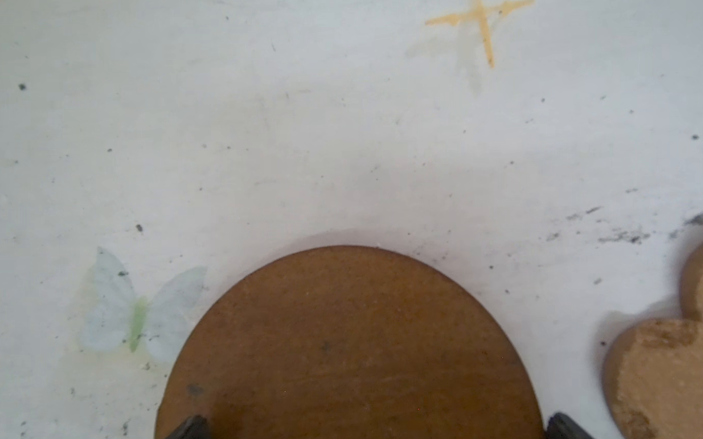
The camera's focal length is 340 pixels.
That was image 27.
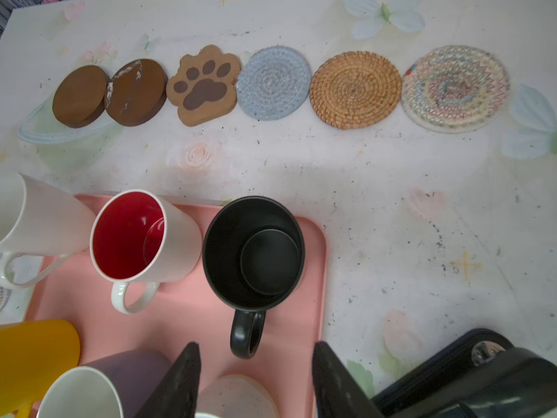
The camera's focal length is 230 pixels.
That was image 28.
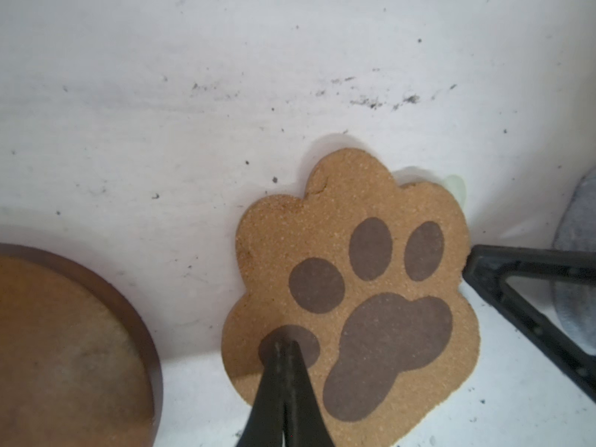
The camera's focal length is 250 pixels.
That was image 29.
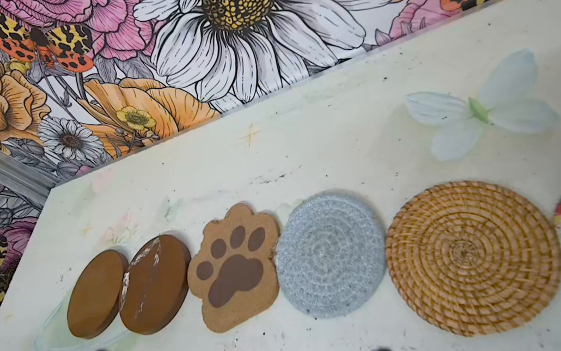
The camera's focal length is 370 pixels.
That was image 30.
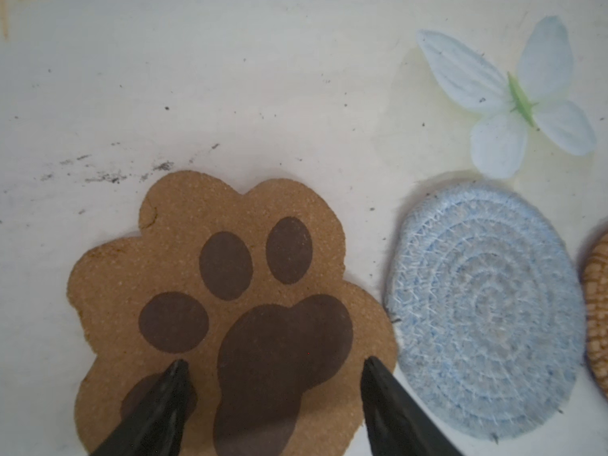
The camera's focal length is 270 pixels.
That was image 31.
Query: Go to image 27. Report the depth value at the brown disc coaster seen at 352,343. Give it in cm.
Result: 9.0 cm
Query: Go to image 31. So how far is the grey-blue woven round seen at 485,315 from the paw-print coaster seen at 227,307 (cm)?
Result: 11.8 cm
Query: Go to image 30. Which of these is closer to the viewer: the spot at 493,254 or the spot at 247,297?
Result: the spot at 493,254
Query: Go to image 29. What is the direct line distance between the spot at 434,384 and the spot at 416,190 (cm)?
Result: 8.5 cm
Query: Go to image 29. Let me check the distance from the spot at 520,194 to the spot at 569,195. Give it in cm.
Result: 3.3 cm
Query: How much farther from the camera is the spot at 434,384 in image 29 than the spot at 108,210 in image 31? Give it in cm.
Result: 2.4 cm
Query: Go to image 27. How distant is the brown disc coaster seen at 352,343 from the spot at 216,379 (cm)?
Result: 3.8 cm
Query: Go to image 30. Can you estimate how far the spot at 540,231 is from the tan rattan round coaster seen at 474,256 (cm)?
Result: 4.2 cm
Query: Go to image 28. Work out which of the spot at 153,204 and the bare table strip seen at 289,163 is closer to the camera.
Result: the spot at 153,204
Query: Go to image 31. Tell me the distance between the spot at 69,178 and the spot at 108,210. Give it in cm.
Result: 1.9 cm
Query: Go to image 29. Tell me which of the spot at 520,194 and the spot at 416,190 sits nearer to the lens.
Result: the spot at 416,190
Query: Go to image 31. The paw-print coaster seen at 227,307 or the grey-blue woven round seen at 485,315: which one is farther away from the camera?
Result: the grey-blue woven round
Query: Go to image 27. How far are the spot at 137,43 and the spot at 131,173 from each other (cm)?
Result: 4.5 cm
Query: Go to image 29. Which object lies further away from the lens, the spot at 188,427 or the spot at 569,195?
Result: the spot at 569,195
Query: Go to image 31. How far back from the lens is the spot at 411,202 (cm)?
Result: 13.7 cm
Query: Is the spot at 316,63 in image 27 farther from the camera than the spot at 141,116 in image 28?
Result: no
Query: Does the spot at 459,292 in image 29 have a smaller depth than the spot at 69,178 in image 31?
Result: no
